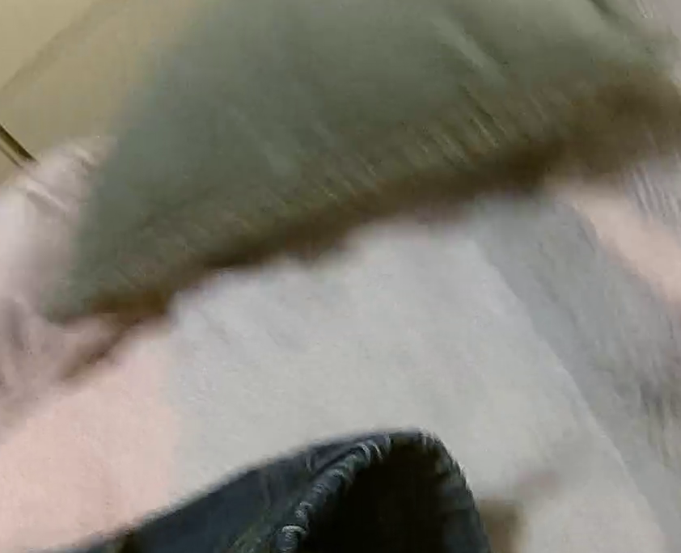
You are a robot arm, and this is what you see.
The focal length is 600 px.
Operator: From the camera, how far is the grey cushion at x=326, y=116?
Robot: Roughly 29 cm.
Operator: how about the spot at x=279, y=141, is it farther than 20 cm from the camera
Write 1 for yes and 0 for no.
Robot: 1
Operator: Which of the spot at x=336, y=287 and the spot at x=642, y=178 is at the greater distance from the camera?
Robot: The spot at x=336, y=287.
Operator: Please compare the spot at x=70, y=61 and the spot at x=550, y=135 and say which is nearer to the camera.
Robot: The spot at x=550, y=135.
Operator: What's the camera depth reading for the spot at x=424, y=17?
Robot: Roughly 26 cm.
